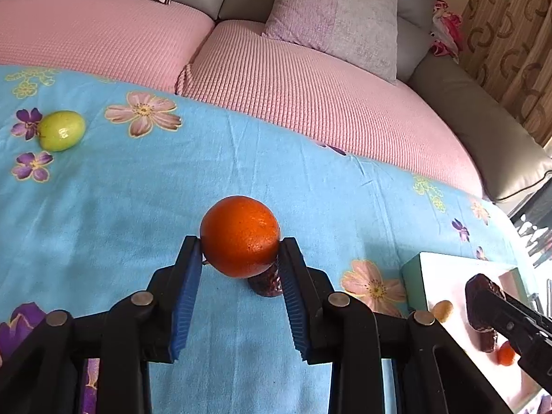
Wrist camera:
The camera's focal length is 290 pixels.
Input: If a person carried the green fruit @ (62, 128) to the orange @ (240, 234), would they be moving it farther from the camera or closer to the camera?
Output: closer
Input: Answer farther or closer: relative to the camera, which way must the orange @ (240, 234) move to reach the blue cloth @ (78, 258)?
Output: farther
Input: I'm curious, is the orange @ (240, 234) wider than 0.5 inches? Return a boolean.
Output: True
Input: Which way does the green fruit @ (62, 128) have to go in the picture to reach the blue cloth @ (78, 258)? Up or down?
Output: down
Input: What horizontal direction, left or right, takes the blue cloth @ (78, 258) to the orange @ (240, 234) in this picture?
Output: right
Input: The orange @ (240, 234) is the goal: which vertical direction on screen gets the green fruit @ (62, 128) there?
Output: down
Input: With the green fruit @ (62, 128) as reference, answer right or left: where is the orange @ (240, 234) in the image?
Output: right
